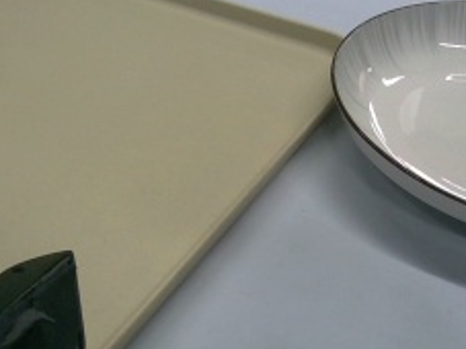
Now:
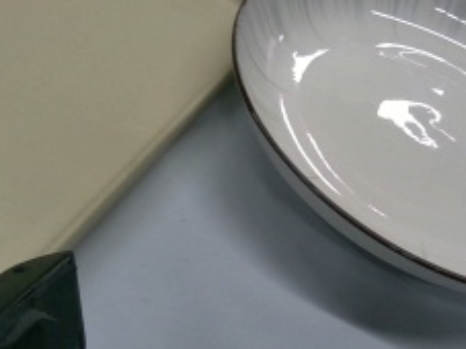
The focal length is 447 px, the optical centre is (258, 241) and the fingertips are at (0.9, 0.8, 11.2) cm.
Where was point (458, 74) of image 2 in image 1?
out of view
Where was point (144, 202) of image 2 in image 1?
[271, 201]
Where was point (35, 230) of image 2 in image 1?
[187, 233]
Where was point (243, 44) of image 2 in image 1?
[339, 79]
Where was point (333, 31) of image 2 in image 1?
[412, 64]
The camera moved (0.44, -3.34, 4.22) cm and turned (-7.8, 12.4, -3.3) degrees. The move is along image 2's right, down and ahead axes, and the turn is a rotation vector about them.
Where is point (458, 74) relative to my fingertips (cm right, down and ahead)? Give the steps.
Same point in image 1: out of view, so can't triangulate
Depth ~ 23.0 cm
Right of the camera = (x - centre x) * depth / focal length = (458 - 258) * 23.0 / 447 = 10.3 cm
Down from the camera = (y - centre y) * depth / focal length = (74 - 241) * 23.0 / 447 = -8.6 cm
Offset = (right, down, depth) - fingertips = (10.3, -8.6, 23.0) - (0.9, 0.8, 11.2) = (9.4, -9.4, 11.8) cm
Between the fingers? no
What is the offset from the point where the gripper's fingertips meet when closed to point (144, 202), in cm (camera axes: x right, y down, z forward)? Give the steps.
Same point in image 1: (271, 201)
Lens distortion: small
Corrected for the turn = (271, 201) rotated by (7.8, -12.4, 3.3) degrees = (177, 135)
Disparity in y = 135 - 202 = -67 px
Pixels from centre = 135 - 241 = -106 px
Depth = (focal length * move down - pixels from centre * move ahead) / disparity = (447 * (-3.34) - (-106) * 4.22) / (-67) = (-1492.98 - (-447.32)) / (-67) = -1045.66 / (-67) = 15.6 cm
Right of the camera = (x - centre x) * depth / focal length = (144 - 258) * 15.6 / 447 = -4.0 cm
Down from the camera = (y - centre y) * depth / focal length = (202 - 241) * 15.6 / 447 = -1.4 cm
Offset = (right, down, depth) - fingertips = (-4.0, -1.4, 15.6) - (0.9, 0.8, 11.2) = (-4.9, -2.2, 4.4) cm
Between the fingers? no
